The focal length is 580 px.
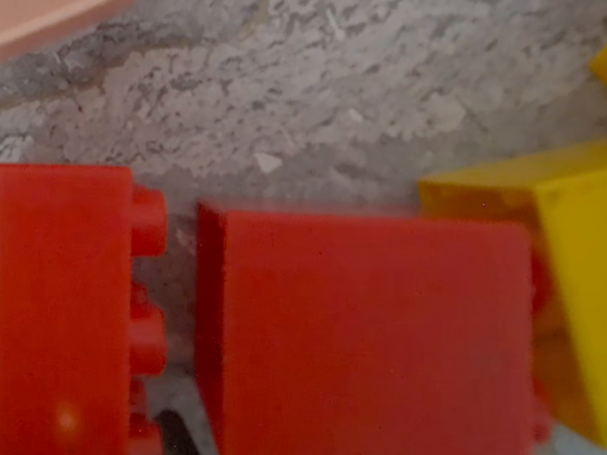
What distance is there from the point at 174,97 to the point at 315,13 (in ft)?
0.10

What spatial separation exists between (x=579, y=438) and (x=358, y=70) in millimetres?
70

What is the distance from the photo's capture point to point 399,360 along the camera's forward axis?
8.8 cm

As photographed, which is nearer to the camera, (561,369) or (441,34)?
(561,369)

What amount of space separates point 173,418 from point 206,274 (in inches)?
0.83

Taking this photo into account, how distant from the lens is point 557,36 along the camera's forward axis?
0.12m

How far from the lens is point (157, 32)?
0.10 metres

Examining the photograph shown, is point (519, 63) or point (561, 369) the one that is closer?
point (561, 369)

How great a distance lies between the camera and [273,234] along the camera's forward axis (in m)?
0.08

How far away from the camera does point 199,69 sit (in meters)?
0.11

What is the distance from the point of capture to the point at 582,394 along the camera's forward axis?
96 mm

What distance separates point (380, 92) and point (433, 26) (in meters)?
0.01

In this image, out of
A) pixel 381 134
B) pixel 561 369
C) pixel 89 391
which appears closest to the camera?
pixel 89 391

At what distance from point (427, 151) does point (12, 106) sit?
7.7 cm

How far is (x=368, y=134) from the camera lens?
0.385 ft

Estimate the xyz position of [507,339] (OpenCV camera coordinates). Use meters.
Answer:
(0.023, 0.012, 0.091)

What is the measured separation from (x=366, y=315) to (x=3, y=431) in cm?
4.9

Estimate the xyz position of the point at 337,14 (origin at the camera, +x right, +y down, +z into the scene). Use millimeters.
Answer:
(6, -37, 114)

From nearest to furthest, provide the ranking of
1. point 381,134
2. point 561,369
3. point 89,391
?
point 89,391, point 561,369, point 381,134

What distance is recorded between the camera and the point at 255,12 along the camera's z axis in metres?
0.11

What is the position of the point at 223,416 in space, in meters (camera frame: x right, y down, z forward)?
(-0.011, 0.023, 0.083)

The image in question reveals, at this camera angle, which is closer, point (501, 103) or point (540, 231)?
point (540, 231)

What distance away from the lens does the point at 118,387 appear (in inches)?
3.04
